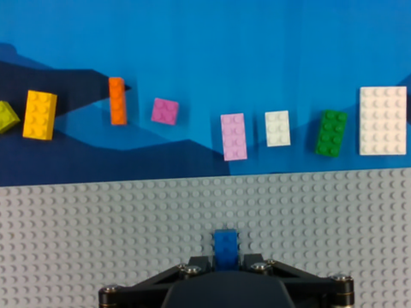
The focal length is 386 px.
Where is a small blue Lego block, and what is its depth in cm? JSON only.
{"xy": [227, 246], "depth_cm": 27.1}
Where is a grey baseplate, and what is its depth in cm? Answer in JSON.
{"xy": [381, 231], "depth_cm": 28.4}
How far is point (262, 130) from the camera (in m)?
0.282
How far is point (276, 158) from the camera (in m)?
0.283
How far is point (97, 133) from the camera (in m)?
0.281
